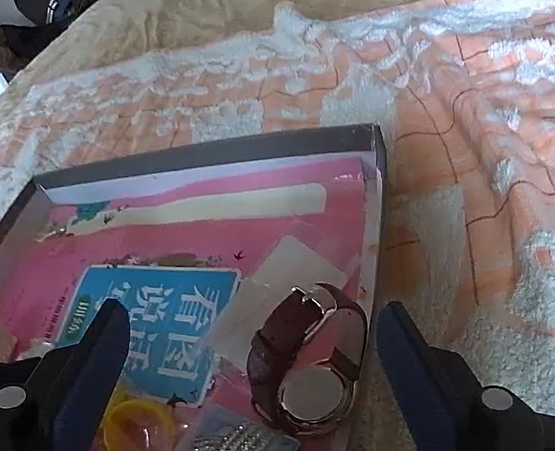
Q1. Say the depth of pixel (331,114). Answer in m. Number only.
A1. 0.326

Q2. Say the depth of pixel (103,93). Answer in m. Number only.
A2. 0.521

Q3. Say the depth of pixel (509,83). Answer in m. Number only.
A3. 0.273

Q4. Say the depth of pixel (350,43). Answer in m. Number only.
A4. 0.372

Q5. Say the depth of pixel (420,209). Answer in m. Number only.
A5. 0.238

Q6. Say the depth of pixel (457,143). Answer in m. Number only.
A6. 0.258

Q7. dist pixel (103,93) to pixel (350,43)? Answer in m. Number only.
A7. 0.326

